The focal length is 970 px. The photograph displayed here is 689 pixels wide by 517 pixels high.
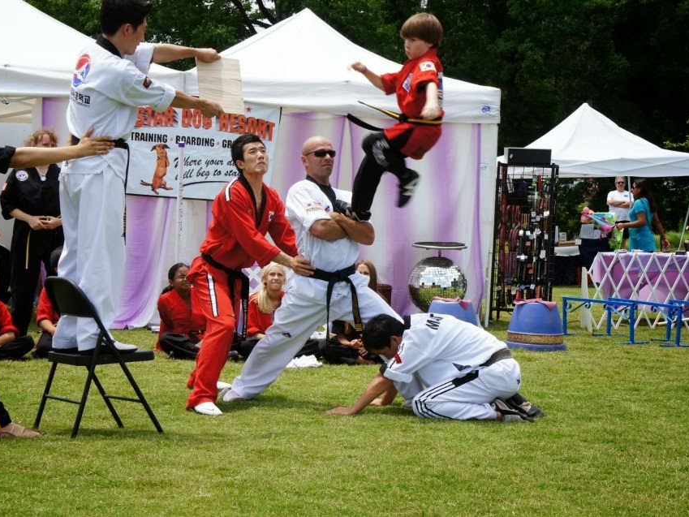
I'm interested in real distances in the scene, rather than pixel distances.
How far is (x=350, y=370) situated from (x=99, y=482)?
4030 millimetres

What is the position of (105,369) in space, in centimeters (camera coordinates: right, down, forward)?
(-191, 89, 775)

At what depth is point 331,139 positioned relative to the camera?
10797 millimetres

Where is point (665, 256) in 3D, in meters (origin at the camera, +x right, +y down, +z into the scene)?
(3.76, -0.02, 11.39)

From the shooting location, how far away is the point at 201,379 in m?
6.09

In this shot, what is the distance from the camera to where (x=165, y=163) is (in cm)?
1039

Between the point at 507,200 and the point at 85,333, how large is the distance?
7.21 metres

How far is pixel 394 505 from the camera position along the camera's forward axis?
4005mm

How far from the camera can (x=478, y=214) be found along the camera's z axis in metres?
11.1

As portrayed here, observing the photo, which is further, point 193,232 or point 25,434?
point 193,232

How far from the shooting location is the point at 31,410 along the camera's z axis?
6.01 metres

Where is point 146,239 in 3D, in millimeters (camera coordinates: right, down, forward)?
(-2154, -203, 10580)

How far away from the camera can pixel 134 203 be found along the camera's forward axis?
1046cm

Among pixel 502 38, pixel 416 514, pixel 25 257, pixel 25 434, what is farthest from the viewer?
pixel 502 38

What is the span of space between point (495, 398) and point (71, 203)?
2729 millimetres

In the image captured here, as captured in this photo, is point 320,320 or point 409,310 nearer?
point 320,320

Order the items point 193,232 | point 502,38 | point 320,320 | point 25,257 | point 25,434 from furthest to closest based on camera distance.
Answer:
1. point 502,38
2. point 193,232
3. point 25,257
4. point 320,320
5. point 25,434

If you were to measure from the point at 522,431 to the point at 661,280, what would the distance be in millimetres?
6676

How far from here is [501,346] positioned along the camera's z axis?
596 cm

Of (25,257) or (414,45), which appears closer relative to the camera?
(414,45)

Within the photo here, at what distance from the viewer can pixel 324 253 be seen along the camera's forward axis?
6132mm

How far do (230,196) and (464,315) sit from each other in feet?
11.9

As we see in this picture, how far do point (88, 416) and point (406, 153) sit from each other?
2.44 metres
